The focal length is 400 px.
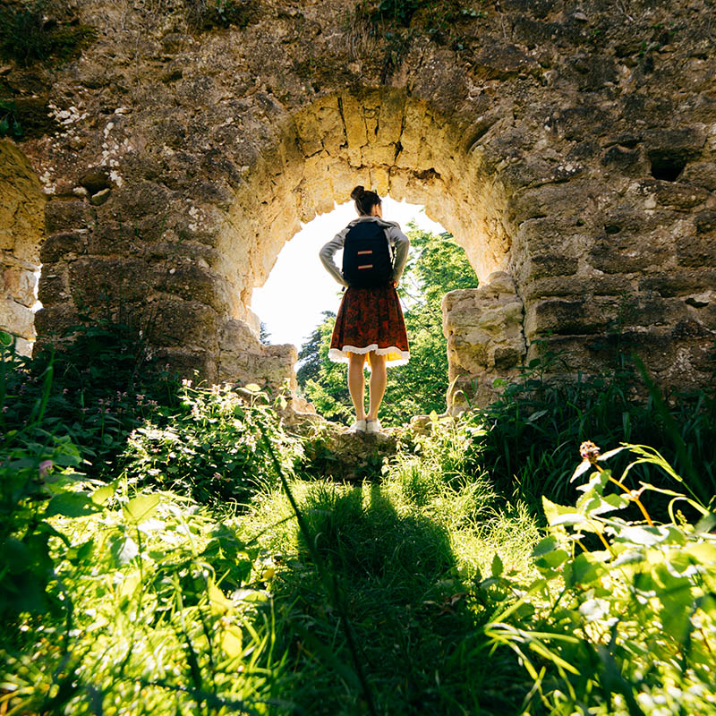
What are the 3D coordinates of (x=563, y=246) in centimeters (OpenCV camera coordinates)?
(147, -80, 288)

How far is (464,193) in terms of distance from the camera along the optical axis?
3.59m

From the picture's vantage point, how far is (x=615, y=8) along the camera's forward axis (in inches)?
125

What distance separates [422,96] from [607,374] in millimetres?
2516

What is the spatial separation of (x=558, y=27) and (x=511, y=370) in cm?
277

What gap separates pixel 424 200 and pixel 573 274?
1740mm

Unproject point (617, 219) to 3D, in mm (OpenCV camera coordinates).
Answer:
(1855, -990, 2875)

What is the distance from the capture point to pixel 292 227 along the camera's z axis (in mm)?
4043

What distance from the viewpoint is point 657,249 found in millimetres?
2805

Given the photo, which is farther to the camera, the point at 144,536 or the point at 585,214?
the point at 585,214

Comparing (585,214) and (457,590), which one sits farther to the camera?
(585,214)

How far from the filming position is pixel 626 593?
1.03 meters

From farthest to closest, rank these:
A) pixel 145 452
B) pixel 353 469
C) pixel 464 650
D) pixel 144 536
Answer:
pixel 353 469, pixel 145 452, pixel 144 536, pixel 464 650

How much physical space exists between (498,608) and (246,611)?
668 mm

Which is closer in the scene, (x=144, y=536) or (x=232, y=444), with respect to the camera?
(x=144, y=536)

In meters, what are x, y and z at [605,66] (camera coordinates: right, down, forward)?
(1.91, -2.25, 3.10)

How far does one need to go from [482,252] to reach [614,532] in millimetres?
3112

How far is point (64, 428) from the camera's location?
6.45ft

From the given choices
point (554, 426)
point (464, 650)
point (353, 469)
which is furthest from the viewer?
point (353, 469)

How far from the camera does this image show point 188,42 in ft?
11.0

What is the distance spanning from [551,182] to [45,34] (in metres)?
4.27

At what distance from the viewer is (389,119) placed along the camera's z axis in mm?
3408

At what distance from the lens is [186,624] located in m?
0.98
